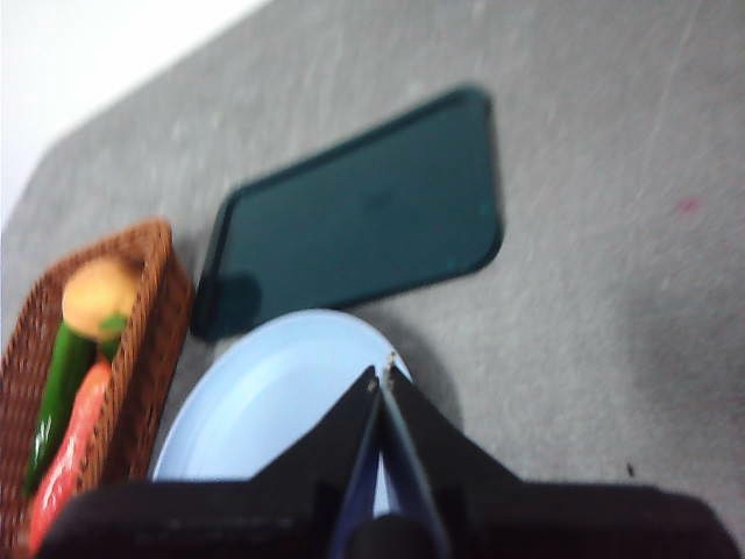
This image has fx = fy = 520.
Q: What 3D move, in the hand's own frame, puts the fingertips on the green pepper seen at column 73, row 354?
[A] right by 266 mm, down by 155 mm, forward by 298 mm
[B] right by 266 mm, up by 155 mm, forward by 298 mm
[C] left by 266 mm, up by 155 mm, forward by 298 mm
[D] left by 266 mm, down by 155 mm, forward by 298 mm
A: D
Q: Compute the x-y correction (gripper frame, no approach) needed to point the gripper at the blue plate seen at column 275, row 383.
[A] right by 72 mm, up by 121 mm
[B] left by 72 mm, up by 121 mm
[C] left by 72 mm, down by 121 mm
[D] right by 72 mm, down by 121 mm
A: C
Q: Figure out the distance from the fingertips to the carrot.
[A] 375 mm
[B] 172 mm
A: A
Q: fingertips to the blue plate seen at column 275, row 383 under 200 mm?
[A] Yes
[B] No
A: B
